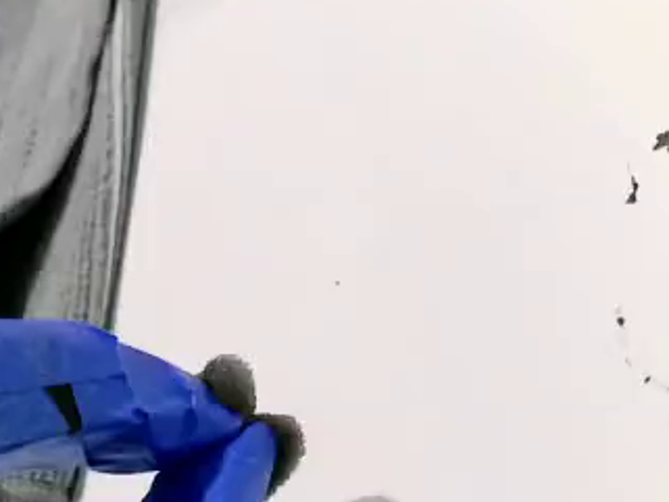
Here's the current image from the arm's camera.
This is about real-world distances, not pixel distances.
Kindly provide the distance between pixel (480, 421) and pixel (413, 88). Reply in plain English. Best guess: 69 millimetres.
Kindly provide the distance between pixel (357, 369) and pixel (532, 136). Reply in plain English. Best guess: 49 millimetres.
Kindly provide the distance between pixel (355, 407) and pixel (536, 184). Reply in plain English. Best guess: 47 millimetres.
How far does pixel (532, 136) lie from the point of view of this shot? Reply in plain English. Looks like 156 millimetres.
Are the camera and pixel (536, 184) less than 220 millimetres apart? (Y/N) Y
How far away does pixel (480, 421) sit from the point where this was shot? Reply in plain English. Estimated at 142 millimetres.
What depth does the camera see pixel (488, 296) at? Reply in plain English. I'd estimate 150 millimetres.
